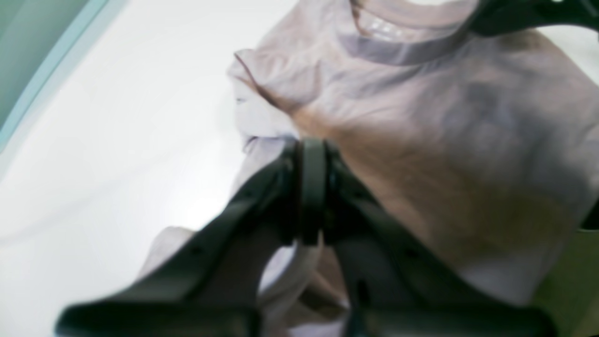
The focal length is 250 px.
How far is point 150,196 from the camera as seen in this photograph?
13.34 inches

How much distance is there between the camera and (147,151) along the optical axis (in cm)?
36.4

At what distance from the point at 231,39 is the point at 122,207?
285mm

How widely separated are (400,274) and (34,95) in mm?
723

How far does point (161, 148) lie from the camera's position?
35.6 centimetres

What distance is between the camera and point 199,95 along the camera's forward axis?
363mm

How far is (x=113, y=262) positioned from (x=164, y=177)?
5.19 inches

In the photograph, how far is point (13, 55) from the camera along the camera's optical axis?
1.447ft

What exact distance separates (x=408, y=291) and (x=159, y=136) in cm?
39.4

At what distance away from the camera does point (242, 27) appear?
37.0 cm

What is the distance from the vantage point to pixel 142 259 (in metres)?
0.32

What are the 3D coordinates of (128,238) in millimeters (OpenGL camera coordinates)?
(-234, -90, -335)

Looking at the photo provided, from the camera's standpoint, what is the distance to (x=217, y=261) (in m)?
0.06

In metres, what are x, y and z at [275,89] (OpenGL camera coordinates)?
(-0.032, 0.089, -0.275)

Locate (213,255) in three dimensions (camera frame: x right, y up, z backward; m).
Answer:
(-0.022, -0.021, -0.062)

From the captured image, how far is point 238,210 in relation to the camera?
79mm

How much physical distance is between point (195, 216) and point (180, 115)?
0.498 feet
